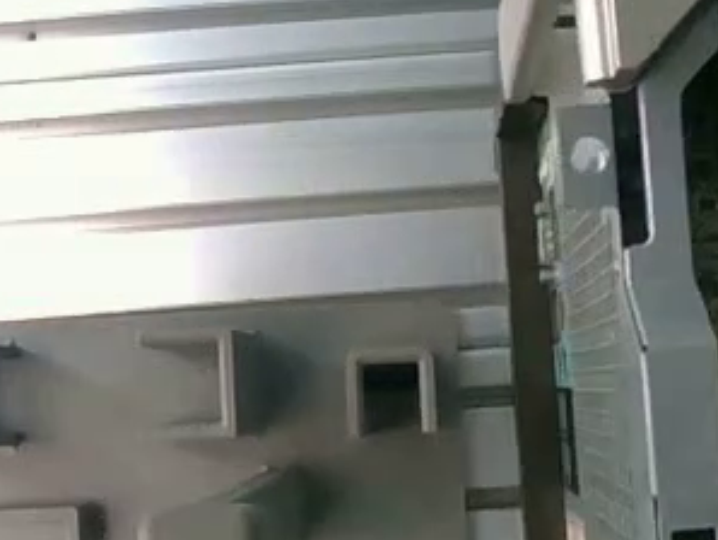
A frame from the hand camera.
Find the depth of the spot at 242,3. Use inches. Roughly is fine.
It's 16 in away.
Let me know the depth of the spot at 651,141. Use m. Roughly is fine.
Looks like 0.22 m.
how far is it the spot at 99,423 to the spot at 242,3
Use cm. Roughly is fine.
~17 cm
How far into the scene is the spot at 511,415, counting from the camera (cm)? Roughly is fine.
It's roughly 37 cm from the lens.
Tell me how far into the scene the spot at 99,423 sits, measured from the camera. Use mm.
373 mm, roughly.
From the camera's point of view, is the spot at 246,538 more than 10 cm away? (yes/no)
Yes
